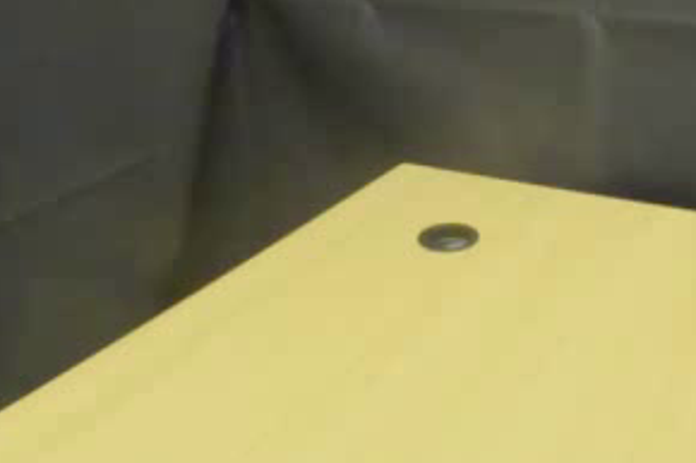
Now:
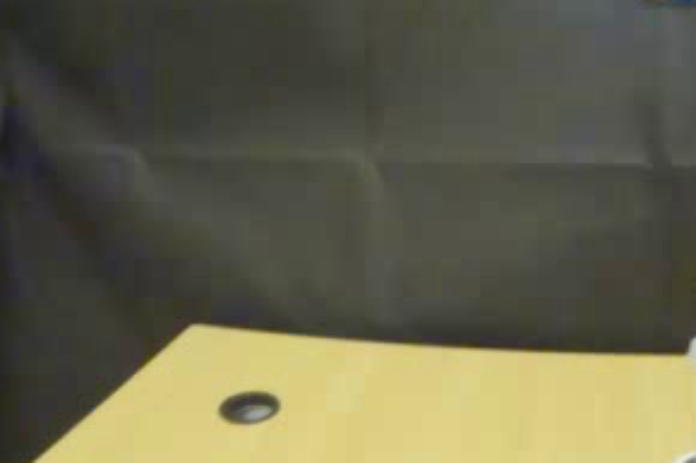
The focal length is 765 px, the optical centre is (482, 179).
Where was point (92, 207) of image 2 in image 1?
[318, 57]
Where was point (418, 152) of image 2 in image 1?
[644, 15]
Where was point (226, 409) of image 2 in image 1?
[426, 237]
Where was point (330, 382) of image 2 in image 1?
[529, 224]
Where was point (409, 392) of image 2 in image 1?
[606, 240]
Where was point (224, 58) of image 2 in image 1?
out of view
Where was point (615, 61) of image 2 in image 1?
out of view
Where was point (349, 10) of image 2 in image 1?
out of view
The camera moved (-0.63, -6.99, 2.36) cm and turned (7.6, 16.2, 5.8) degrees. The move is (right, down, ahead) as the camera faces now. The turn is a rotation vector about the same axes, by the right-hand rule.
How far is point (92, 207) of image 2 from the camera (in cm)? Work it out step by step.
Match in image 1: (318, 57)
Lens distortion: too large to triangulate
Depth by eye ≈ 99.7 cm
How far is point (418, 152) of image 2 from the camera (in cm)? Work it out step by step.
Match in image 1: (644, 15)
Lens distortion: too large to triangulate
Depth by eye ≈ 87.4 cm
